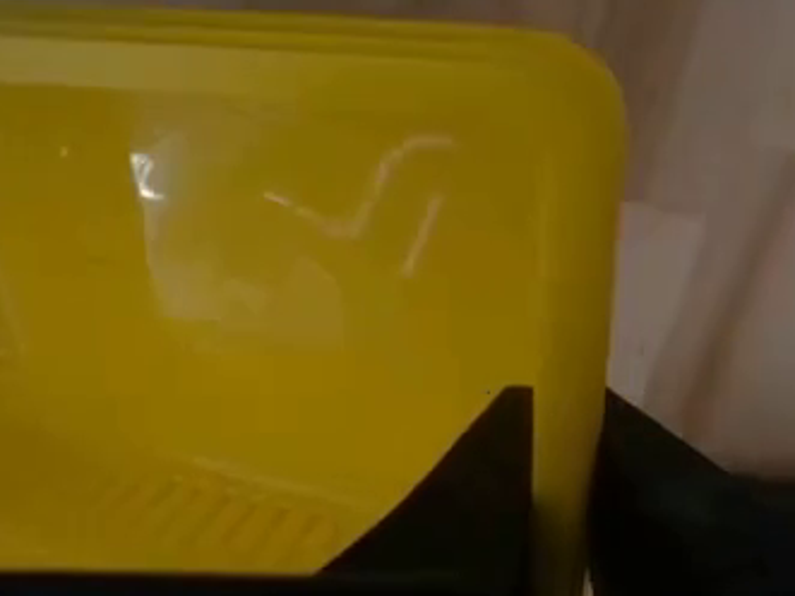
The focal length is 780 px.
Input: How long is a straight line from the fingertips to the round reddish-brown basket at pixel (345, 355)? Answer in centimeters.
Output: Not in the image
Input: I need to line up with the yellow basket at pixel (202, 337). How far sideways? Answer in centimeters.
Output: 8.5 to the left
